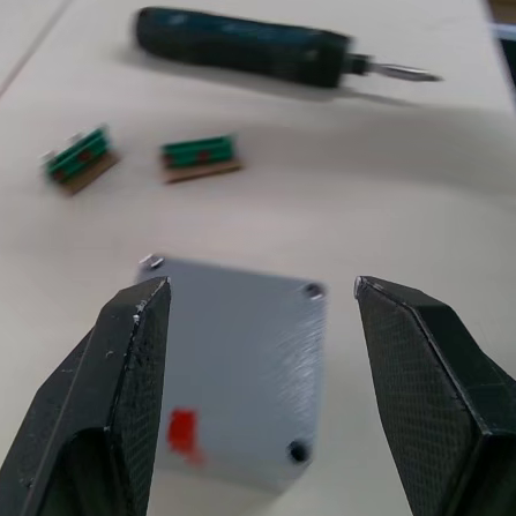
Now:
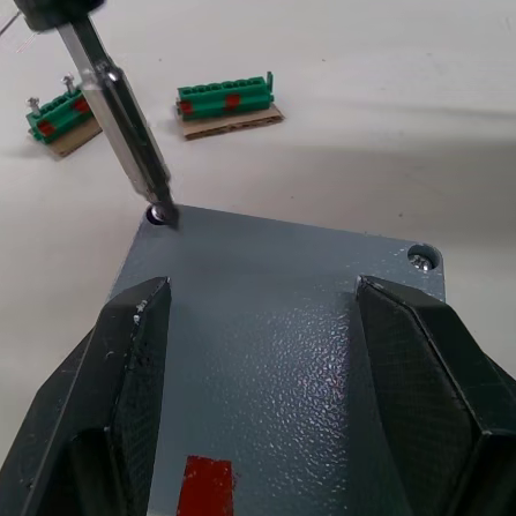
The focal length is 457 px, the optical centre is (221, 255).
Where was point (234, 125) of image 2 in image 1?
[205, 173]
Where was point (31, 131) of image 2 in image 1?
[49, 175]
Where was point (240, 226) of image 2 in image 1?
[209, 269]
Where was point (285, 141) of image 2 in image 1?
[243, 187]
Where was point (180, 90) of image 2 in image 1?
[163, 147]
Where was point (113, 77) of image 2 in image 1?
moved
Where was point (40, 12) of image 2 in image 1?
moved
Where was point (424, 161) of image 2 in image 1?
[343, 204]
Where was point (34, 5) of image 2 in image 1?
moved
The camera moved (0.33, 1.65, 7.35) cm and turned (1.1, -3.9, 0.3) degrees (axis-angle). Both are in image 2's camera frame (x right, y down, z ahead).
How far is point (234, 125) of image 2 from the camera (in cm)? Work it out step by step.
Match in image 1: (205, 173)
Lens distortion: small
With the camera's turn undone = (205, 173) rotated by (-1.1, 3.9, -0.3) degrees = (236, 182)
Disparity in y = 182 - 125 = 57 px
Pixels from centre = 182 - 255 = -73 px
Depth = (focal length × move down - pixels from centre × move ahead) / disparity = (457 × 1.65 - (-73) × 7.35) / 57 = (754.05 - (-536.55)) / 57 = 1290.6 / 57 = 22.6 cm
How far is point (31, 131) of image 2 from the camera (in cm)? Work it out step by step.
Match in image 1: (49, 175)
Lens distortion: small
With the camera's turn undone = (49, 175) rotated by (-1.1, 3.9, -0.3) degrees = (84, 187)
Disparity in y = 187 - 131 = 56 px
Pixels from centre = 187 - 255 = -68 px
Depth = (focal length × move down - pixels from centre × move ahead) / disparity = (457 × 1.65 - (-68) × 7.35) / 56 = (754.05 - (-499.8)) / 56 = 1253.85 / 56 = 22.4 cm
